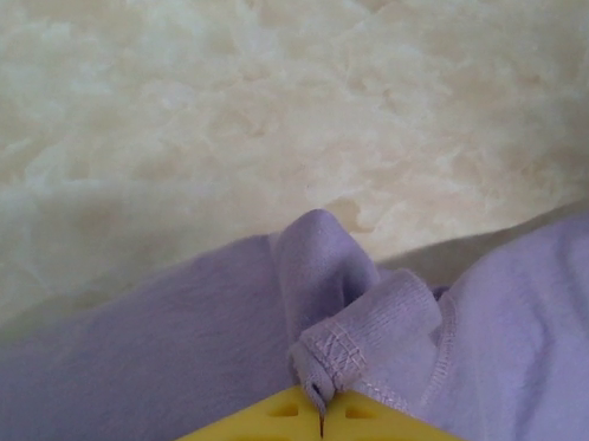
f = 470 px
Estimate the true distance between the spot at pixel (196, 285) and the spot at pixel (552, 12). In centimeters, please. 39.1cm
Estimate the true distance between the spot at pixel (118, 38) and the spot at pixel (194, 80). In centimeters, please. 5.8cm
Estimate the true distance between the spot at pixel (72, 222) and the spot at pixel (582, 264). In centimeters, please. 29.6cm
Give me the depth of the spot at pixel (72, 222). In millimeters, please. 266mm
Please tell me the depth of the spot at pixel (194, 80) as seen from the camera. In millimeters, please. 316mm
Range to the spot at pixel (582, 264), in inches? 10.5in
